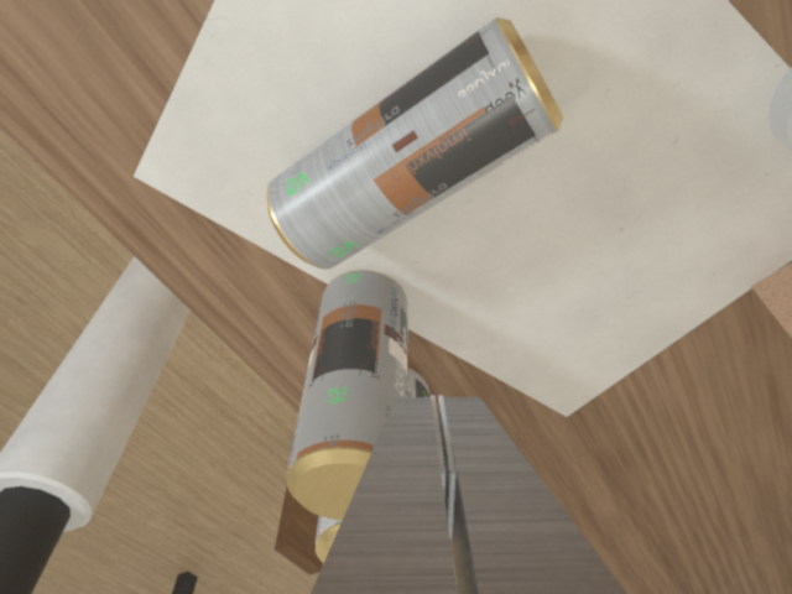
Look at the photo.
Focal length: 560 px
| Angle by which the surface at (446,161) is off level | 4° |
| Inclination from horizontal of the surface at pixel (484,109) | 17° |
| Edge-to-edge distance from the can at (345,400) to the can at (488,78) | 25 millimetres |
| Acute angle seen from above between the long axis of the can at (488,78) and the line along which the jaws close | 36° |
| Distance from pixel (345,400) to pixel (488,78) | 147 millimetres |
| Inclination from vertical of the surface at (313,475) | 89° |
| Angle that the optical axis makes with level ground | 51° |
